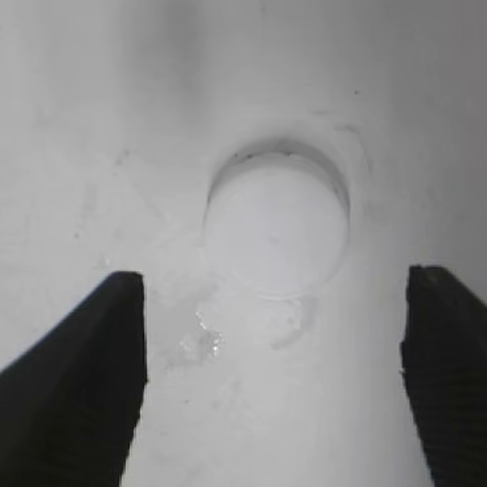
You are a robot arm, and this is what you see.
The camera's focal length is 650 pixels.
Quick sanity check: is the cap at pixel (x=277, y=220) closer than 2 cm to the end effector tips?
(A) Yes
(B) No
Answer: (B)
